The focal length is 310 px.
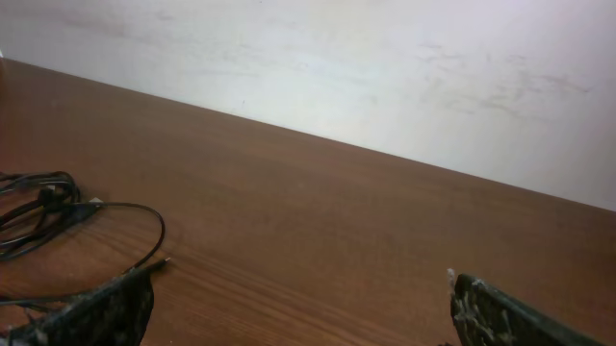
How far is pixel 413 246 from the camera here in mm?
383

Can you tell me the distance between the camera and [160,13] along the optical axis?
0.642 metres

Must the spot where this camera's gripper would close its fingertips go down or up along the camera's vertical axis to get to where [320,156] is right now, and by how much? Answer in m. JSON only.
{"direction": "up", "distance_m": 0.064}

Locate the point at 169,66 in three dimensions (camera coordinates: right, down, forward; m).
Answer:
(-0.300, -0.234, 0.689)

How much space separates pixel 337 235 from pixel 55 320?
1.098ft

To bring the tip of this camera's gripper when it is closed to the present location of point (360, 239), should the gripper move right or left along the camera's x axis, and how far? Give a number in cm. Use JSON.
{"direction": "right", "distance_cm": 6.7}

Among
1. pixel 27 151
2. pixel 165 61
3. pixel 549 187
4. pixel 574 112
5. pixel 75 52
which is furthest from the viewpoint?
pixel 75 52

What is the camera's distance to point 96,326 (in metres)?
0.070

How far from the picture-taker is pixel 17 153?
0.441m

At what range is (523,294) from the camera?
1.105 ft

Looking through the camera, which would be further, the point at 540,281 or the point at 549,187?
the point at 549,187

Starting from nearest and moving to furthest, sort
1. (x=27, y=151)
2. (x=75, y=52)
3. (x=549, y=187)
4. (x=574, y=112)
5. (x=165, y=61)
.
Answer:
(x=27, y=151)
(x=574, y=112)
(x=549, y=187)
(x=165, y=61)
(x=75, y=52)

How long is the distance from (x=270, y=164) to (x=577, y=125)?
51.2cm

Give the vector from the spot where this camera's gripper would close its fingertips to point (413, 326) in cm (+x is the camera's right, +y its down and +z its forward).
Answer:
(9.9, 10.6, 18.9)

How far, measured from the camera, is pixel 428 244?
0.389 metres

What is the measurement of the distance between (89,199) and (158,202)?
0.080 meters

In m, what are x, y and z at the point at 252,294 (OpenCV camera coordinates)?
(-0.049, 0.114, 0.291)

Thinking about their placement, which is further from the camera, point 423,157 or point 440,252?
point 423,157

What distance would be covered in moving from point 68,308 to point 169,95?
73.6 centimetres

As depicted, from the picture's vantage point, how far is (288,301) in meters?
0.289

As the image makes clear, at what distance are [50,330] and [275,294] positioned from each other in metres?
0.251

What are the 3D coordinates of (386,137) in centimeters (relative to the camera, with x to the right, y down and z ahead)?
(16.0, -6.7, 61.6)

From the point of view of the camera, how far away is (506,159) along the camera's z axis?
0.567 m

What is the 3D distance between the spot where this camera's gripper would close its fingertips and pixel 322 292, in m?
0.225

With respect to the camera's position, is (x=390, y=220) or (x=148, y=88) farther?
(x=148, y=88)

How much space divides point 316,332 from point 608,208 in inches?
23.87

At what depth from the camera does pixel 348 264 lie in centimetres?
34.0
